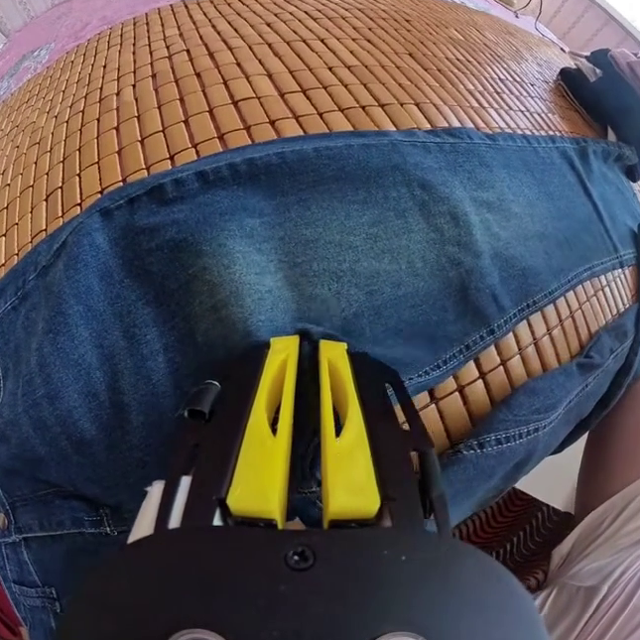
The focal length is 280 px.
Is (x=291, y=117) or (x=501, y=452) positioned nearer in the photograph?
(x=501, y=452)

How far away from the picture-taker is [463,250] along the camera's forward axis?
22.9 cm

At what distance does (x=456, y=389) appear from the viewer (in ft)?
0.71

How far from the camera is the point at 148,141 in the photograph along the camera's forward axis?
0.23 m

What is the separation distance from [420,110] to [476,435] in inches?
13.96

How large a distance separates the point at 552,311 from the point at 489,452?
0.601 feet

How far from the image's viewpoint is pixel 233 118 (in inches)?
9.39

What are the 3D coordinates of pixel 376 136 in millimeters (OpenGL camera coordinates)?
(57, 183, -243)

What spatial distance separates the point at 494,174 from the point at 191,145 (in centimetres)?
32.7

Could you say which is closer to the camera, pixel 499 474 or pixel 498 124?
pixel 499 474

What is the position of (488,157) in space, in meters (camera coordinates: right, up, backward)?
(0.201, 0.195, -0.268)

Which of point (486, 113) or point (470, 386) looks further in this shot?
point (486, 113)

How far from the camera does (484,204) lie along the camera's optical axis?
0.813 ft

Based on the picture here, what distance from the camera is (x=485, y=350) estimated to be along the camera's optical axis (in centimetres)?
22.6

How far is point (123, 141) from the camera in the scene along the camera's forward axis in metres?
0.22

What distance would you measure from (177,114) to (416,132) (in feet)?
0.85

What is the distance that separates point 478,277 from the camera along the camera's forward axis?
0.741ft
